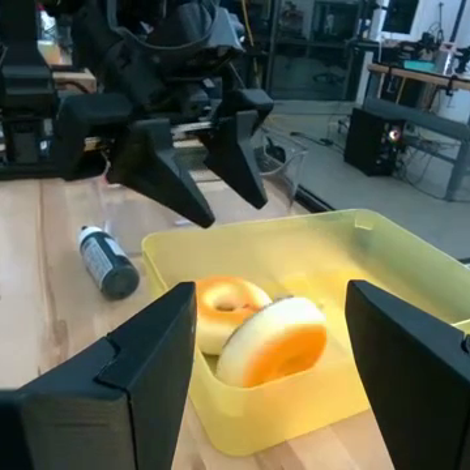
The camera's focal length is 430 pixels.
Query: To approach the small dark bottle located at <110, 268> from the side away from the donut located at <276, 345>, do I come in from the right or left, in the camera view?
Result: left
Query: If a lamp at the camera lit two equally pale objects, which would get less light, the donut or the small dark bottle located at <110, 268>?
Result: the small dark bottle
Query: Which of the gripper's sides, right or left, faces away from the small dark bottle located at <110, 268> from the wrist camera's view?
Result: right
